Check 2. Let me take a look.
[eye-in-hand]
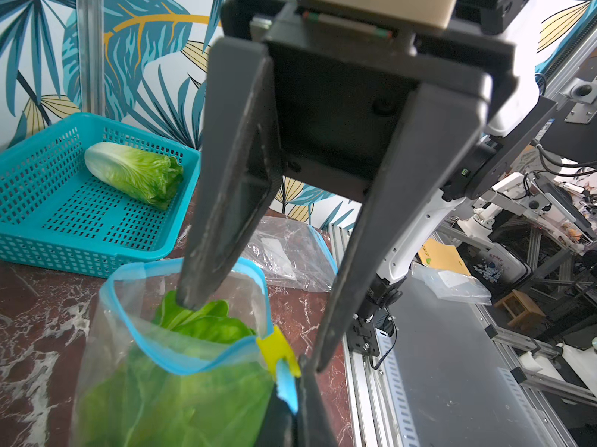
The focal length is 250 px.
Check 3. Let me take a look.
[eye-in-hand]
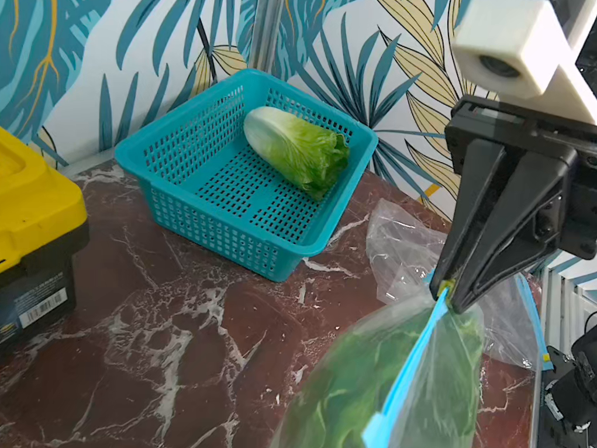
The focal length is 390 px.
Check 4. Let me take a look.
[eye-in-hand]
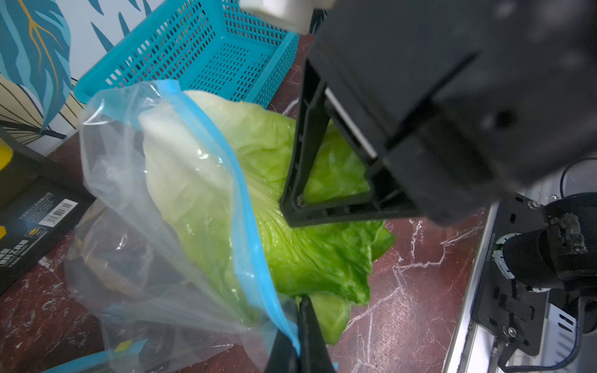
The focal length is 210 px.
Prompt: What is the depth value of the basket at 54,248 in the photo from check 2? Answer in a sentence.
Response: The camera is 0.334 meters from the basket at 54,248 in the photo from check 2.

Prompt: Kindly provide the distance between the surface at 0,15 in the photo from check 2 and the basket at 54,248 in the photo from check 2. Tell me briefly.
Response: 0.403 meters

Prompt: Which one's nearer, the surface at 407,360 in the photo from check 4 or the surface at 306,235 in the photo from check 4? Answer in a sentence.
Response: The nearer one is the surface at 306,235 in the photo from check 4.

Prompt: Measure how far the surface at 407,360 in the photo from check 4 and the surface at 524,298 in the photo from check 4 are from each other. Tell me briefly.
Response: Looks like 0.173 meters.

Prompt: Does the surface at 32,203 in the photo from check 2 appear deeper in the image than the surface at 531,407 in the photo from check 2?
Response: no

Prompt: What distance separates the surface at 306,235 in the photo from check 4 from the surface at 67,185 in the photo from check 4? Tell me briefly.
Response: ~0.393 meters

